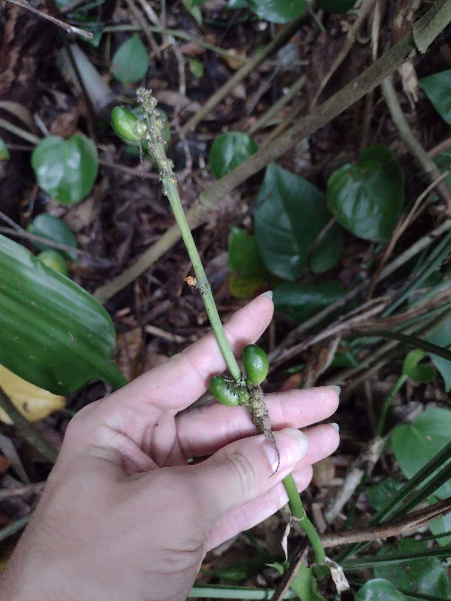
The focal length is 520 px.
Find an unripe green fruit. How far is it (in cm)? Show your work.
Location: (228, 391)
Edges: (210, 382), (247, 401)
Size in the image = √((247 − 210)² + (401 − 382)²) = 42 px
True size ≈ 1.9 cm
Depth = focal length × true size / size in the image = 520 × 1.9 / 42 = 23.5 cm
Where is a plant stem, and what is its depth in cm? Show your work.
Location: (205, 286)
Edges: (136, 91), (317, 560)
Size in the image = √((317 − 136)² + (560 − 91)²) = 503 px
True size ≈ 20.5 cm
Depth = focal length × true size / size in the image = 520 × 20.5 / 503 = 21.2 cm
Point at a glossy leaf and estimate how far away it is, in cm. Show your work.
Location: (289, 222)
Edges: (284, 169), (292, 279)
Size in the image = √((292 − 284)² + (279 − 169)²) = 110 px
True size ≈ 8.0 cm
Depth = focal length × true size / size in the image = 520 × 8.0 / 110 = 37.8 cm
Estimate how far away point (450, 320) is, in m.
0.320
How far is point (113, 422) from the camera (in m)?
0.251
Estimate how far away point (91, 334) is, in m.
0.272
